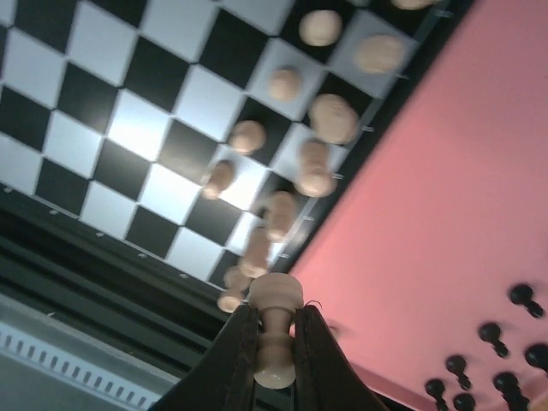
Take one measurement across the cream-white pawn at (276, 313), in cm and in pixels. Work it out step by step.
True size ≈ 3.0 cm
Edges: (276, 273), (276, 389)
Apparent size = 389 - 273 = 116 px
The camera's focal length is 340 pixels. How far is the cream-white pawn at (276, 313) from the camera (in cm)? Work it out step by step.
Depth = focal length × true size / apparent size = 340 × 3.0 / 116 = 8.8 cm
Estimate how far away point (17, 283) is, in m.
0.277
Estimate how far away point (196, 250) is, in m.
0.226
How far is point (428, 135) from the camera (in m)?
0.196
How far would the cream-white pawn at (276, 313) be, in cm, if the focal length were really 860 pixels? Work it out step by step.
Depth = focal length × true size / apparent size = 860 × 3.0 / 116 = 22.2 cm
